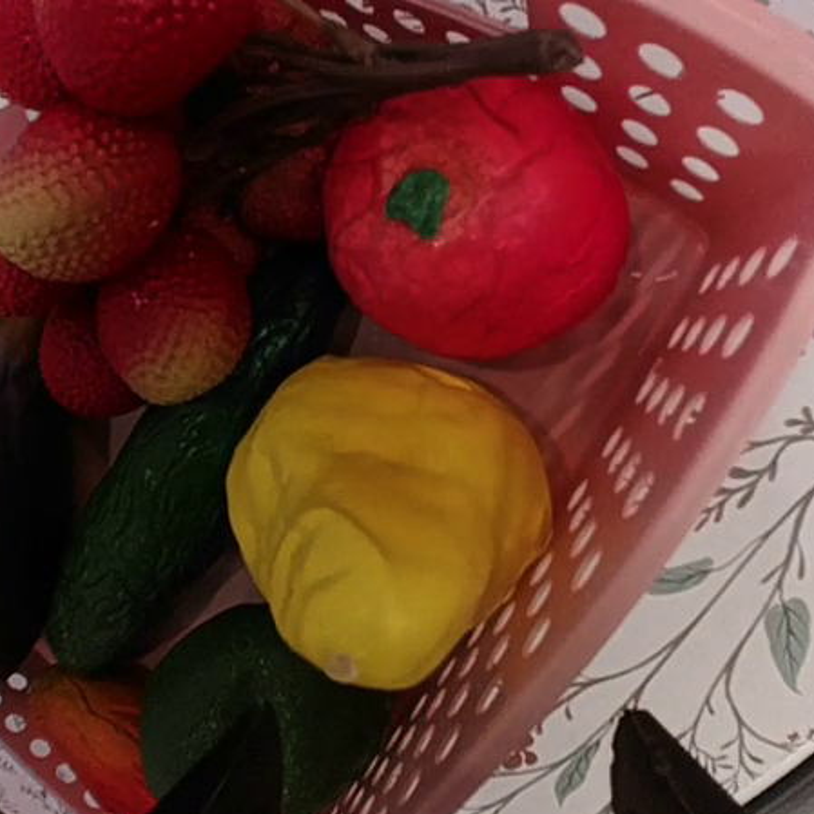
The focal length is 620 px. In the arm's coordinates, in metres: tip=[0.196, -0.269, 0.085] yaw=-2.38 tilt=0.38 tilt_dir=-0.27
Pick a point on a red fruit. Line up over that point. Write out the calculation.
Red fruit: at (80, 198)
Going straight down, the gripper lands at: (457, 711)
Gap right in the picture ≈ -0.063 m
Gap up in the picture ≈ 0.090 m
Picture right, in the arm's axes = (cos(yaw), sin(yaw)) = (cos(-2.38), sin(-2.38)) = (-0.724, -0.690)
Picture up, in the arm's axes = (-sin(yaw), cos(yaw)) = (0.690, -0.724)
Move = gap right × picture right + gap up × picture up = -0.063 × (-0.724, -0.690) + 0.090 × (0.690, -0.724) = (0.108, -0.022) m
New position = tip + move = (0.196, -0.269) + (0.108, -0.022) = (0.304, -0.291) m
Distance to move = √(0.108² + (-0.022)²) = 0.110 m
Lined up before moving (within 0.02 m)? 0.110 ≥ 0.02, so no
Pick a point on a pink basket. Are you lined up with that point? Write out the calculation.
Pink basket: at (736, 131)
Going straight down, the gripper lands at: (457, 711)
Gap right in the picture ≈ 0.047 m
Gap up in the picture ≈ 0.102 m
Picture right, in the arm's axes = (cos(yaw), sin(yaw)) = (cos(-2.38), sin(-2.38)) = (-0.724, -0.690)
Picture up, in the arm's axes = (-sin(yaw), cos(yaw)) = (0.690, -0.724)
Move = gap right × picture right + gap up × picture up = 0.047 × (-0.724, -0.690) + 0.102 × (0.690, -0.724) = (0.036, -0.106) m
New position = tip + move = (0.196, -0.269) + (0.036, -0.106) = (0.232, -0.375) m
Distance to move = √(0.036² + (-0.106)²) = 0.112 m
Lined up (within 0.02 m)? 0.112 ≥ 0.02, so no
